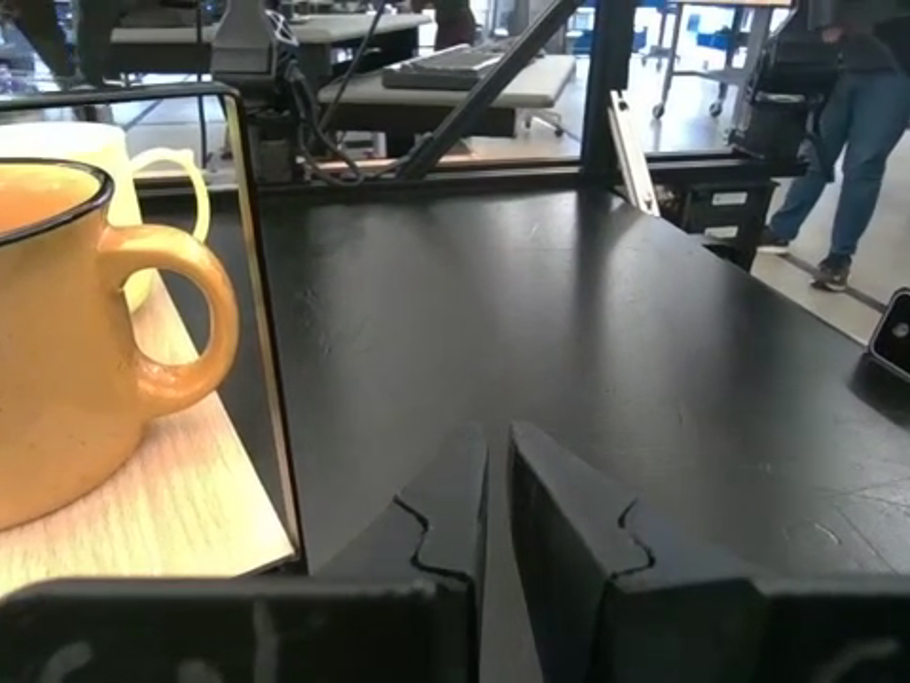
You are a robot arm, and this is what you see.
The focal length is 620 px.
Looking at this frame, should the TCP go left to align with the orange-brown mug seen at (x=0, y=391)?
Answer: Yes
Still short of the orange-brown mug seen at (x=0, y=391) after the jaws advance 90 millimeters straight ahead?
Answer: No
